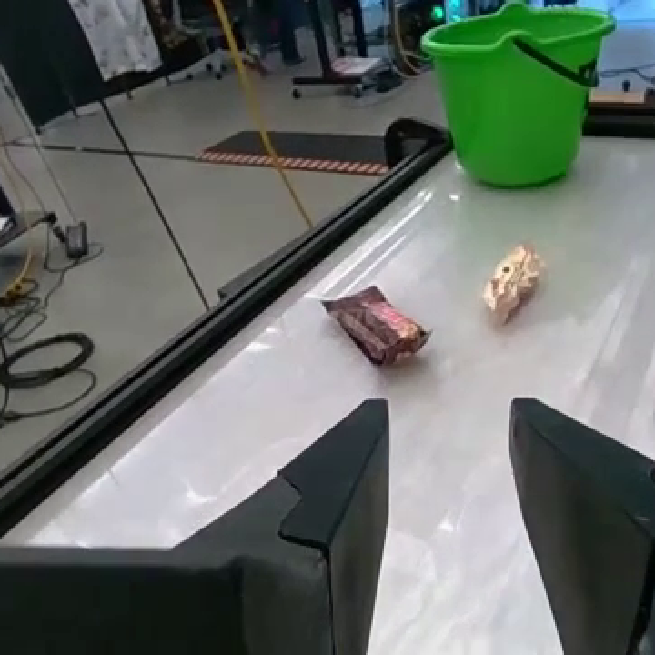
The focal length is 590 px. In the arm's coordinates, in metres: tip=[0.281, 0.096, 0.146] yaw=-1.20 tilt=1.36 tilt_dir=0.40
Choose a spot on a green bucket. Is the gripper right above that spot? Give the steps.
Green bucket: pixel (513, 57)
Going straight down, the gripper lands: below the image
Gap right in the image: about 0.082 m
Gap up in the image: about 0.428 m
Image right, in the arm's axes = (cos(yaw), sin(yaw)) = (cos(-1.20), sin(-1.20)) = (0.362, -0.932)
Image up, in the arm's axes = (-sin(yaw), cos(yaw)) = (0.932, 0.362)
Move = gap right * image right + gap up * image up = 0.082 * (0.362, -0.932) + 0.428 * (0.932, 0.362) = (0.429, 0.079) m
New position = tip + move = (0.281, 0.096) + (0.429, 0.079) = (0.710, 0.175) m
Distance to move = sqrt(0.429^2 + 0.079^2) = 0.436 m
Lined up (within 0.02 m)? 0.436 >= 0.02, so no
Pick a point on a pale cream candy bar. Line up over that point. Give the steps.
Pale cream candy bar: pixel (510, 288)
Going straight down, the gripper lands: below the image
Gap right in the image: about 0.051 m
Gap up in the image: about 0.268 m
Image right, in the arm's axes = (cos(yaw), sin(yaw)) = (cos(-1.20), sin(-1.20)) = (0.362, -0.932)
Image up, in the arm's axes = (-sin(yaw), cos(yaw)) = (0.932, 0.362)
Move = gap right * image right + gap up * image up = 0.051 * (0.362, -0.932) + 0.268 * (0.932, 0.362) = (0.268, 0.049) m
New position = tip + move = (0.281, 0.096) + (0.268, 0.049) = (0.549, 0.145) m
Distance to move = sqrt(0.268^2 + 0.049^2) = 0.272 m
Lined up already (within 0.02 m)? 0.272 >= 0.02, so no
